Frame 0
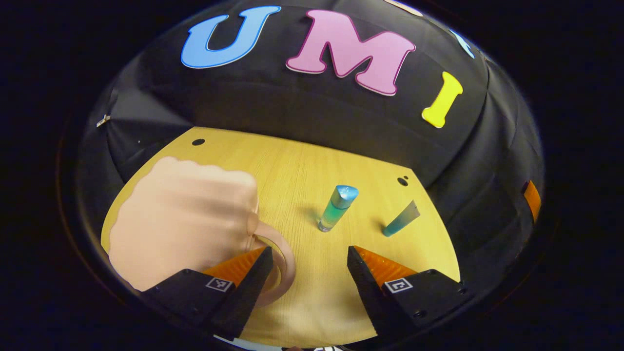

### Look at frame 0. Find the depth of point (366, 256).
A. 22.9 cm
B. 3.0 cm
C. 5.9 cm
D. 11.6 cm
D

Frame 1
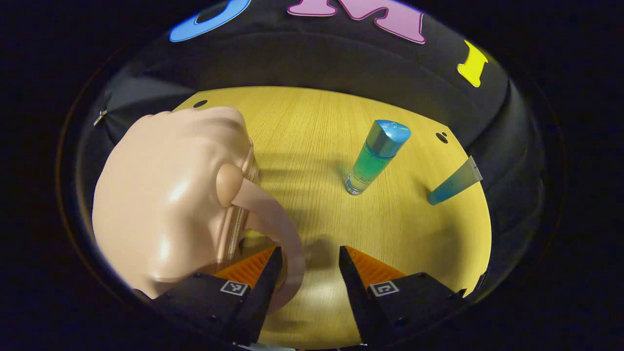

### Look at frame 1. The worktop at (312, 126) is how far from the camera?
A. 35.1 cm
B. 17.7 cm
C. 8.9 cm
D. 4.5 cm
A

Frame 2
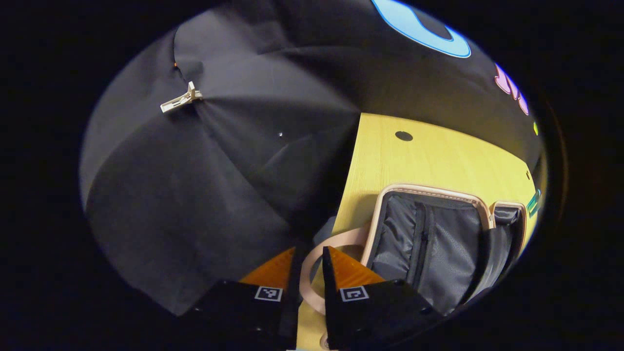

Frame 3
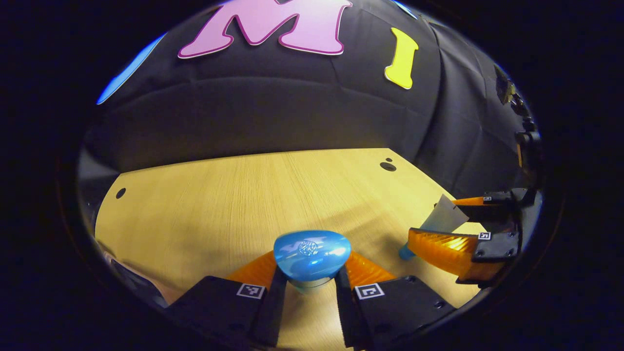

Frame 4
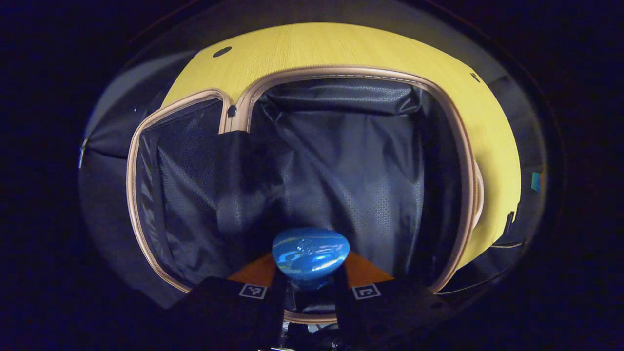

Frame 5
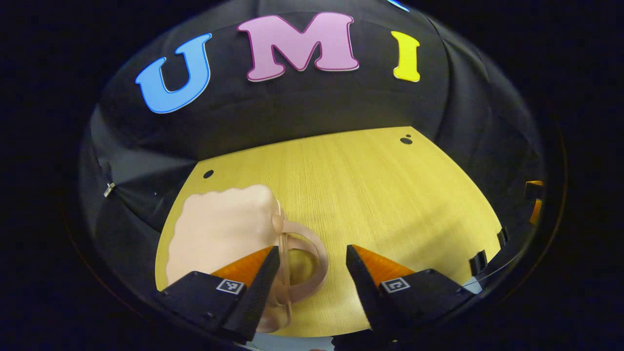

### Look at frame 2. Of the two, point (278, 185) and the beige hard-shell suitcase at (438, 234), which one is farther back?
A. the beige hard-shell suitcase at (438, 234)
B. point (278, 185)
B

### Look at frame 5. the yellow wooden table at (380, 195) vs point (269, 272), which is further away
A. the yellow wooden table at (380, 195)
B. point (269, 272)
A

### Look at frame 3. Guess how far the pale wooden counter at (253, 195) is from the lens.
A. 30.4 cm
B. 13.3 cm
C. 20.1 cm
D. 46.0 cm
A

